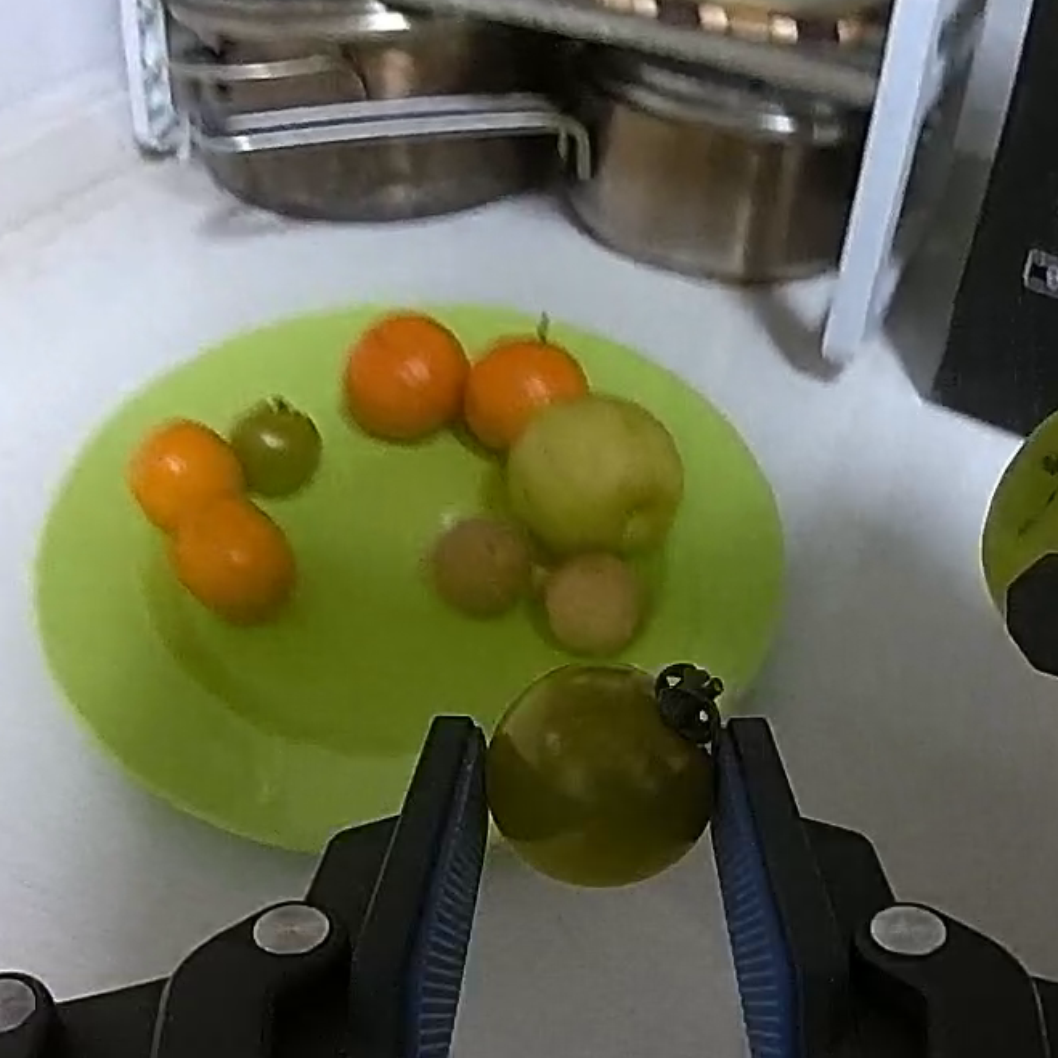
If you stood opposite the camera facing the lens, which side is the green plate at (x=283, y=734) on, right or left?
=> right
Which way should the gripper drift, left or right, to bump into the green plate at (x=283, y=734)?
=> left
